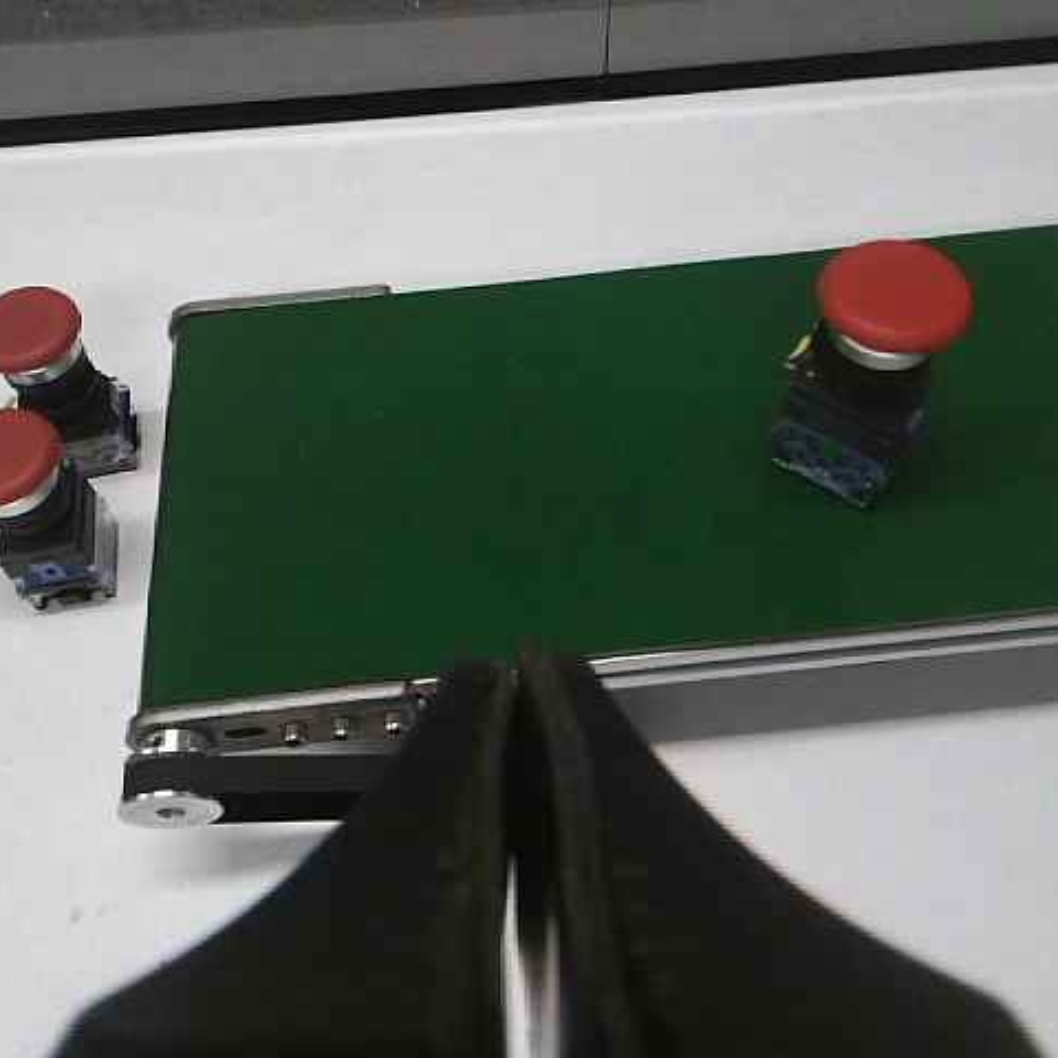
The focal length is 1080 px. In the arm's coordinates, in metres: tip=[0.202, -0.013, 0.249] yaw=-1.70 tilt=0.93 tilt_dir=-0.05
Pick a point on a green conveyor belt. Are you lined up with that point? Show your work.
Green conveyor belt: at (411, 479)
Spot straight below the gripper: (560, 1046)
Error right in the image: about -0.043 m
Error up in the image: about 0.153 m
Image right, in the arm's axes = (cos(yaw), sin(yaw)) = (cos(-1.70), sin(-1.70)) = (-0.129, -0.992)
Image up, in the arm's axes = (-sin(yaw), cos(yaw)) = (0.992, -0.129)
Move = error right * image right + error up * image up = -0.043 * (-0.129, -0.992) + 0.153 * (0.992, -0.129) = (0.157, 0.023) m
Target = tip + move = (0.202, -0.013) + (0.157, 0.023) = (0.359, 0.010) m
Length of the move = sqrt(0.157^2 + 0.023^2) = 0.159 m
Lined up (within 0.02 m)? 0.159 >= 0.02, so no
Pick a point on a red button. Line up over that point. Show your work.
Red button: at (895, 296)
Spot straight below the gripper: (560, 1046)
Error right in the image: about 0.095 m
Error up in the image: about 0.166 m
Image right, in the arm's axes = (cos(yaw), sin(yaw)) = (cos(-1.70), sin(-1.70)) = (-0.129, -0.992)
Image up, in the arm's axes = (-sin(yaw), cos(yaw)) = (0.992, -0.129)
Move = error right * image right + error up * image up = 0.095 * (-0.129, -0.992) + 0.166 * (0.992, -0.129) = (0.152, -0.116) m
Target = tip + move = (0.202, -0.013) + (0.152, -0.116) = (0.354, -0.129) m
Length of the move = sqrt(0.152^2 + (-0.116)^2) = 0.191 m
Lined up to begin with (within 0.02 m)? 0.191 >= 0.02, so no
